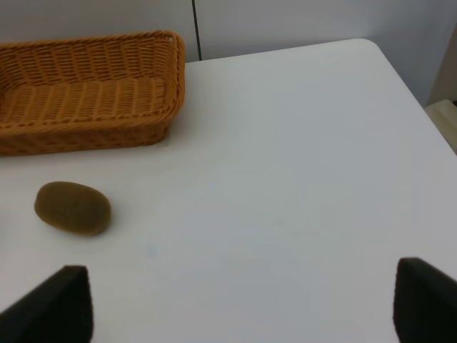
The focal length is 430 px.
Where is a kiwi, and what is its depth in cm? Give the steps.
Position in the image: (73, 207)
Opposite edges: (35, 197), (110, 218)
Size in pixels = √((110 - 35)² + (218 - 197)²) = 78 px
Physical size ≈ 7.6 cm
Distance = focal length × physical size / size in pixels = 430 × 7.6 / 78 = 41.9 cm
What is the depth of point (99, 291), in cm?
41.2
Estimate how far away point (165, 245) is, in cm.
44.3
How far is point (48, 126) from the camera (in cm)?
48.7
